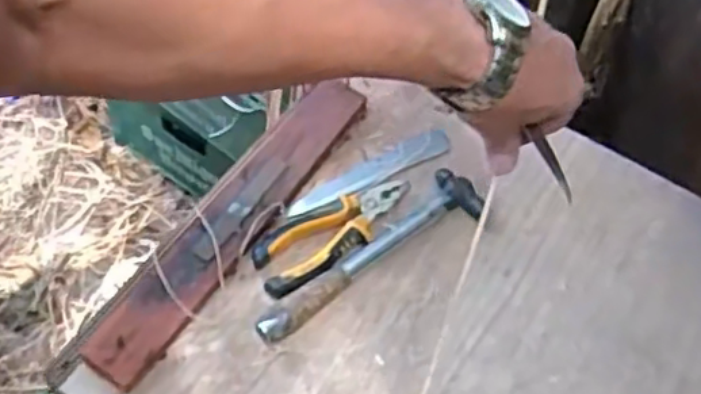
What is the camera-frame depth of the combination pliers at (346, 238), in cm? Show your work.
Edge pixels: (266, 280), (408, 187)
Physical span parallel to the image plane ≈ 15.0 cm
Span in the image = sqrt((408 - 266)^2 + (280 - 187)^2) = 170 px
Focal length ≈ 790 px
Depth = focal length * physical span / span in the image = 790 * 15.0 / 170 = 69.7 cm
